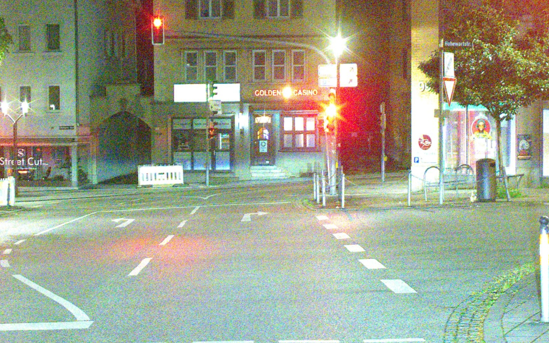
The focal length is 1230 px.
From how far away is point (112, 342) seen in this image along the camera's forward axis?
10.3 m

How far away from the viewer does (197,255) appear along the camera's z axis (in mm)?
19700

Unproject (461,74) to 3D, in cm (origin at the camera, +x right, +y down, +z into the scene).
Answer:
(460, -236, 3027)

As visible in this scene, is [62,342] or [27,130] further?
[27,130]

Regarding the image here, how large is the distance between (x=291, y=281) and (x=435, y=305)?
3.02 metres

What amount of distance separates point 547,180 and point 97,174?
98.6 feet

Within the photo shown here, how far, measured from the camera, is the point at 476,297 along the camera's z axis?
13055 millimetres

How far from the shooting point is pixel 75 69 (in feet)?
204

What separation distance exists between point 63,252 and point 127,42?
47.9 meters

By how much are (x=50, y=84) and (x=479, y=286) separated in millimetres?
50665

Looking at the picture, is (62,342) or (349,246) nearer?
(62,342)

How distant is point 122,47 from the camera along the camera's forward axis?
67372 millimetres

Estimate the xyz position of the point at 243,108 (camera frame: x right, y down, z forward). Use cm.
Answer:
(-158, -323, 6332)

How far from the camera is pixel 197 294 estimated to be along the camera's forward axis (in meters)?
14.0

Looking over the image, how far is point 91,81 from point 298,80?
10.6 m

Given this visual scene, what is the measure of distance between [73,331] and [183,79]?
5283 cm

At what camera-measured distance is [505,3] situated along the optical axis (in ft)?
108

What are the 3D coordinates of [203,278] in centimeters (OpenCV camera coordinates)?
(-91, 138, 1587)

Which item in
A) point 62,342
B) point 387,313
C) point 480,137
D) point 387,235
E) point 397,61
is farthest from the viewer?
point 397,61

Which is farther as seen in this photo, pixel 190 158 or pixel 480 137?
pixel 190 158

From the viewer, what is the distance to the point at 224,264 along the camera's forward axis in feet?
59.1

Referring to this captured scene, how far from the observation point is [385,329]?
11.1 m

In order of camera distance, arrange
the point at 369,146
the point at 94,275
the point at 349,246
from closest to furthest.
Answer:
the point at 94,275
the point at 349,246
the point at 369,146
